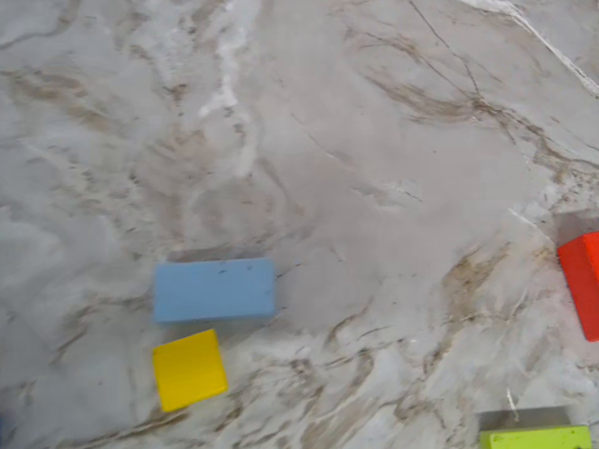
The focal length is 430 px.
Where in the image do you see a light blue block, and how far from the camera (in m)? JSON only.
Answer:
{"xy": [213, 290], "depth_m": 0.242}

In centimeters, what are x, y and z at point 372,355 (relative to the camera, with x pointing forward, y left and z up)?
(24.5, -4.4, -7.1)

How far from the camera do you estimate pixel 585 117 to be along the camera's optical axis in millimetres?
310

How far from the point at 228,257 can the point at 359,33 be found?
0.598ft

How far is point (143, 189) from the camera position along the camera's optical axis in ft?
0.90

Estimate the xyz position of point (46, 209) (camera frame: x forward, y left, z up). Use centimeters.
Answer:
(26.9, 13.6, 0.7)

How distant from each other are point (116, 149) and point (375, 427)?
21.3 centimetres

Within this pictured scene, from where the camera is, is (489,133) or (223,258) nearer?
(223,258)

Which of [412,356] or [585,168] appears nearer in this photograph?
[412,356]

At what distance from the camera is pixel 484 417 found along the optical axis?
23.5 centimetres

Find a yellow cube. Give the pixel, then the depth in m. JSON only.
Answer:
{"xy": [190, 371], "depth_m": 0.227}

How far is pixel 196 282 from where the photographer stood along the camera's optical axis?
243 mm

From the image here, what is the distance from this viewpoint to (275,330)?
0.25 meters

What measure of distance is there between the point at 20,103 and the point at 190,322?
16.2 cm

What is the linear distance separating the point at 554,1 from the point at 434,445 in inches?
13.72

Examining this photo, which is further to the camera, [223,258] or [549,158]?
[549,158]

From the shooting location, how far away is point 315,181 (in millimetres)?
281

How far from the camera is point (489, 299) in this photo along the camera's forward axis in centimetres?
25.9

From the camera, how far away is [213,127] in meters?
0.29
